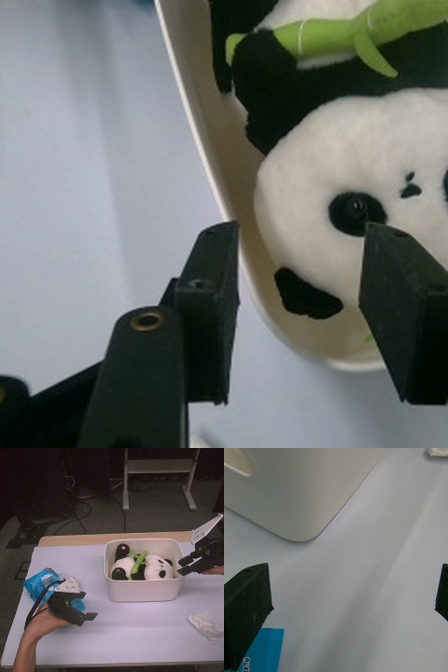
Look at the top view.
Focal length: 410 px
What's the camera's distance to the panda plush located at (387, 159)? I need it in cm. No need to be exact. Somewhere near 18 centimeters.
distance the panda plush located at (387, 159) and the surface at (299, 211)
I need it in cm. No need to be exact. ~5 centimeters
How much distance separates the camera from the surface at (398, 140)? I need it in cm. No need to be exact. About 17 centimeters from the camera.
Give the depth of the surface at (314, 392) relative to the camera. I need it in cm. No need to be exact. Around 25 centimeters.
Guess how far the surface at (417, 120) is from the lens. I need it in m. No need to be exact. The depth is 0.17 meters.
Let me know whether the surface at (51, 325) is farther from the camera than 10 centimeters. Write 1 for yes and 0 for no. 1
